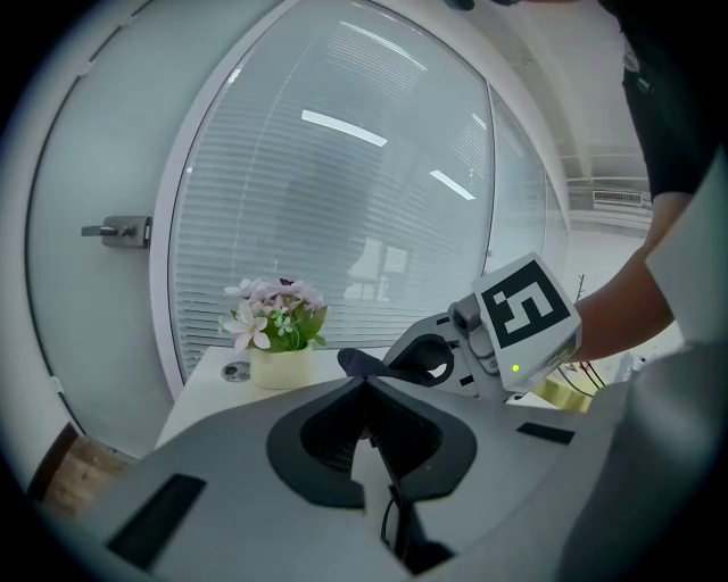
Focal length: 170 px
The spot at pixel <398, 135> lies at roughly 413 mm from the camera.
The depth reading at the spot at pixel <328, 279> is 436 mm.
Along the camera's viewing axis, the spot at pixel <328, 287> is 440 mm out.
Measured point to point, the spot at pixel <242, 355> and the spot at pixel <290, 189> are 396 mm apart.
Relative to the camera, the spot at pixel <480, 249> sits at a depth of 660 mm.
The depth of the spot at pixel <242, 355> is 330 mm.
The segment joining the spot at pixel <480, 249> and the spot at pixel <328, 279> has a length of 660 mm.
